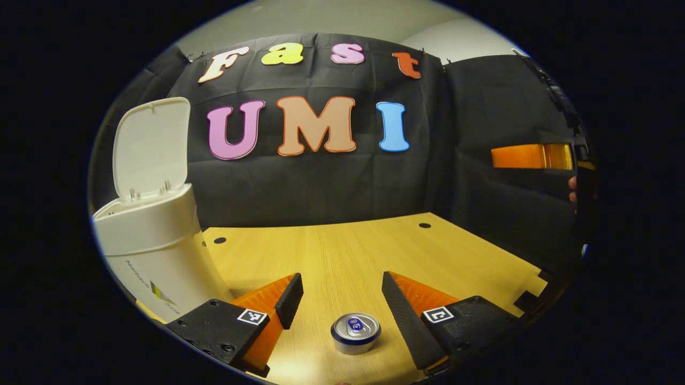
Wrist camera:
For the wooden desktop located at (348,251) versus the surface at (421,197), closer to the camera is the wooden desktop located at (348,251).
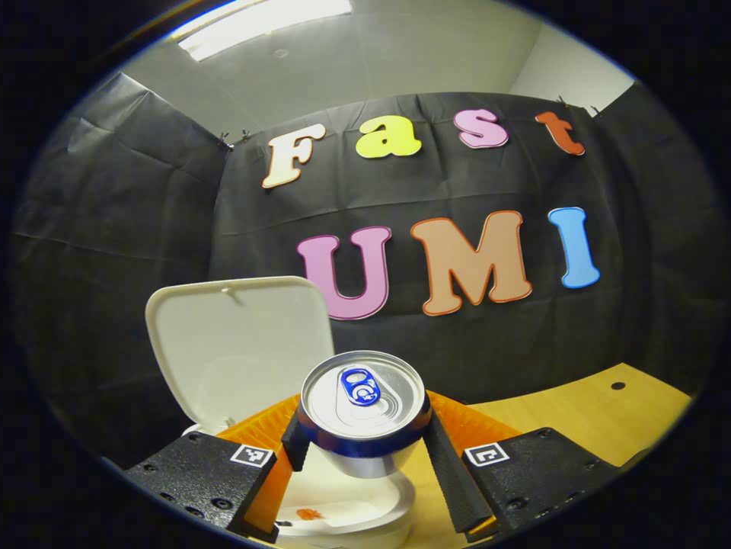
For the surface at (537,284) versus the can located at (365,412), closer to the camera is the can located at (365,412).
